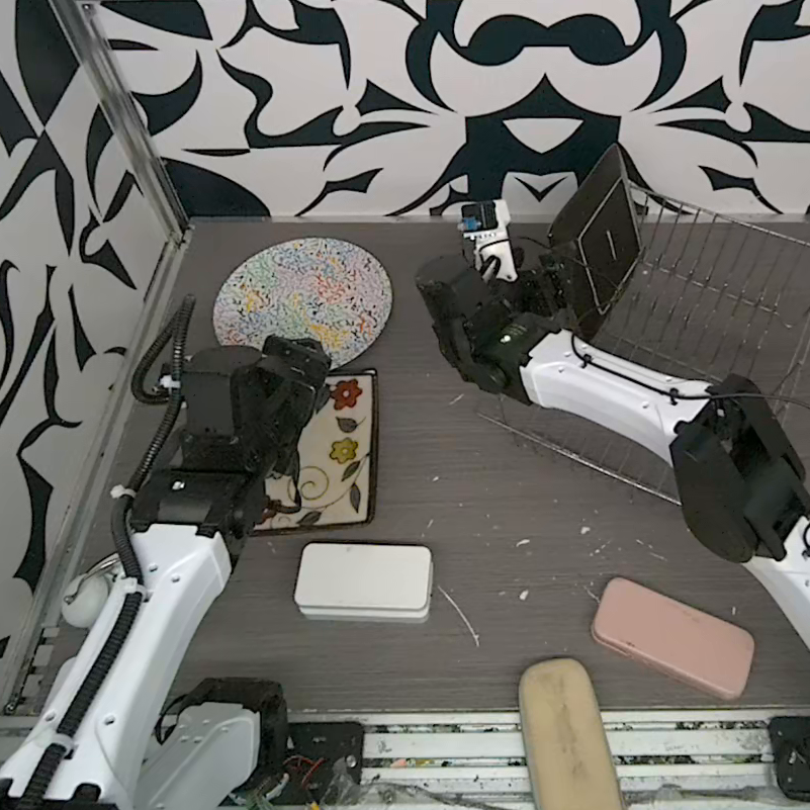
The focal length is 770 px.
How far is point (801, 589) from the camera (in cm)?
62.2
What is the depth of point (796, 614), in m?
0.65
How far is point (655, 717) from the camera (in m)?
0.79
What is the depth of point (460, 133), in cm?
116.9
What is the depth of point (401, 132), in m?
1.17
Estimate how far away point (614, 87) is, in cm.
110.7
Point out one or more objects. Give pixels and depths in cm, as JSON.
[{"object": "round speckled plate", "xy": [337, 293], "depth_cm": 113.8}, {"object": "pink rectangular case", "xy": [711, 650], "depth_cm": 80.2}, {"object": "white rectangular case", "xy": [341, 582], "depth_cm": 83.1}]
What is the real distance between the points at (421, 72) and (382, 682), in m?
0.77
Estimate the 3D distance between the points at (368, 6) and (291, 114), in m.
0.22
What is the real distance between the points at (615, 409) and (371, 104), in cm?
66.9
